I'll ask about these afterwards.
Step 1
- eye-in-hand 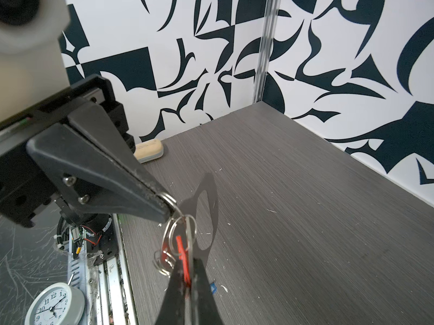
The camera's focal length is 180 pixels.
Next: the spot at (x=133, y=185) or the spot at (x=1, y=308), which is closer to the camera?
The nearer one is the spot at (x=133, y=185).

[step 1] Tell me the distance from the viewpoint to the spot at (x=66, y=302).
Estimated at 11.8 inches.

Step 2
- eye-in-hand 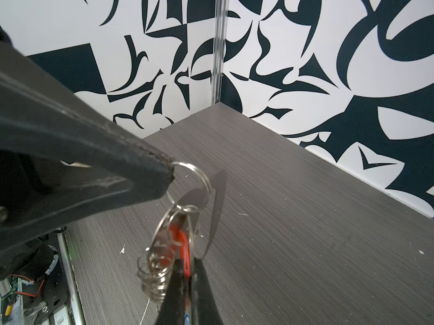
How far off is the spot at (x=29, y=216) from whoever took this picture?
Maybe 2.4 inches.

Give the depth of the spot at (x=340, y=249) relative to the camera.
Roughly 17.1 inches from the viewpoint.

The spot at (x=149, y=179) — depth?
The camera is 2.7 inches from the spot at (x=149, y=179).

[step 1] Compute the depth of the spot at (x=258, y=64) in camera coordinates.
It's about 33.0 inches away.

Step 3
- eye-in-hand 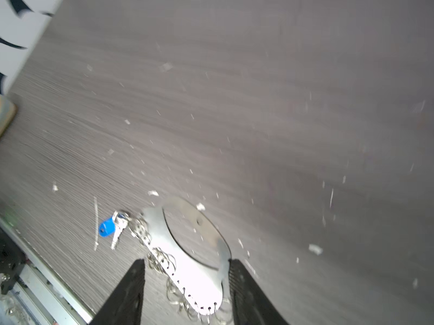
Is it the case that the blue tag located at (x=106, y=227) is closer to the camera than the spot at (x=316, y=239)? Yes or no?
no

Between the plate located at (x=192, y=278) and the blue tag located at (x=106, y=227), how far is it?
Somewhere around 5.9 inches.

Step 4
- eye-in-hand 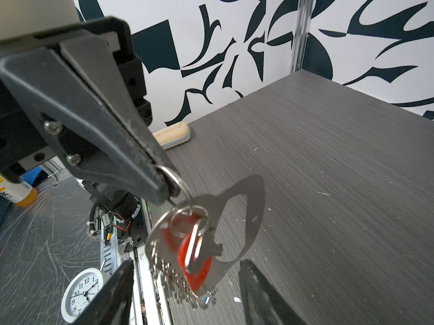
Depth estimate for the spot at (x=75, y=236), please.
It's roughly 16.5 inches from the lens.

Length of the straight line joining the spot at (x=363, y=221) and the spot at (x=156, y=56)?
About 25.5 inches, straight-line.

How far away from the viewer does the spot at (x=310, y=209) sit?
16.1 inches or so.

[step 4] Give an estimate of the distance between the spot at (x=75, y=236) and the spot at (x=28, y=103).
That's roughly 19.7 inches.

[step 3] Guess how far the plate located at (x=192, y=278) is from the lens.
Estimated at 8.9 inches.

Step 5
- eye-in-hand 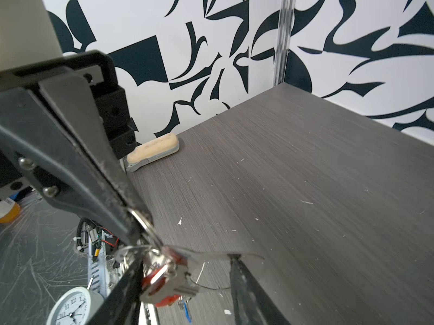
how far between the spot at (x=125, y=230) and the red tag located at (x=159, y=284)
Just about 1.3 inches.

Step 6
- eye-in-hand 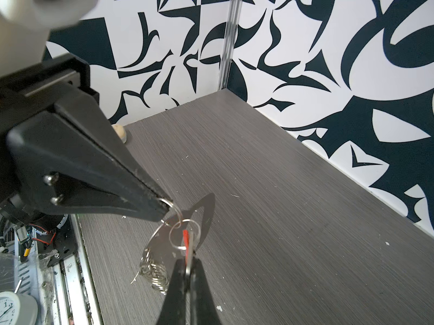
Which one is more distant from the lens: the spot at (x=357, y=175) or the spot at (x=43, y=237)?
Probably the spot at (x=357, y=175).

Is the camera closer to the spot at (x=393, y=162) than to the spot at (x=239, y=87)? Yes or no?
yes

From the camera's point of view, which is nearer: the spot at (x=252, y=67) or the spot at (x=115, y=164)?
It looks like the spot at (x=115, y=164) is nearer.

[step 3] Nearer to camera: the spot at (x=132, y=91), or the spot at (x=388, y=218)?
I'd say the spot at (x=388, y=218).

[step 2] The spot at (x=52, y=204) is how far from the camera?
I'd estimate 2.6 inches.

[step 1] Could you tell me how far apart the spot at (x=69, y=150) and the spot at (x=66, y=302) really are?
Approximately 15.5 inches.

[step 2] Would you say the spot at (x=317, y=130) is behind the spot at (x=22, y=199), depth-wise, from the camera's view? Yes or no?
yes

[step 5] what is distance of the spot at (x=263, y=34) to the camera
Roughly 28.3 inches.

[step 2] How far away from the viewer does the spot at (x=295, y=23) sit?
It's roughly 22.2 inches from the lens.

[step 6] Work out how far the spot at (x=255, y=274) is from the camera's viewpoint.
It's roughly 15.7 inches from the lens.

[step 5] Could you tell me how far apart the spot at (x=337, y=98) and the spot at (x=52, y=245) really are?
Roughly 38.1 inches.

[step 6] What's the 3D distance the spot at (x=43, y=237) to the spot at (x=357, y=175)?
The distance is about 33.6 inches.

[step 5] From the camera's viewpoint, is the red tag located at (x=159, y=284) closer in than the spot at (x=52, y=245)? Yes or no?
yes

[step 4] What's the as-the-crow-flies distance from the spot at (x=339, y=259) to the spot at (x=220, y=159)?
About 12.5 inches apart.

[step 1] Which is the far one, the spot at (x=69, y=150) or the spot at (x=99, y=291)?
My answer is the spot at (x=99, y=291).

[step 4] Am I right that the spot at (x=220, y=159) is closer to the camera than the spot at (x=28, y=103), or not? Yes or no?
no

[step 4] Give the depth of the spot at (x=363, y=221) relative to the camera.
I'd estimate 15.2 inches.

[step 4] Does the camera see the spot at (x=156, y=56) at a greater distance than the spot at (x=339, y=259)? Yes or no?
yes

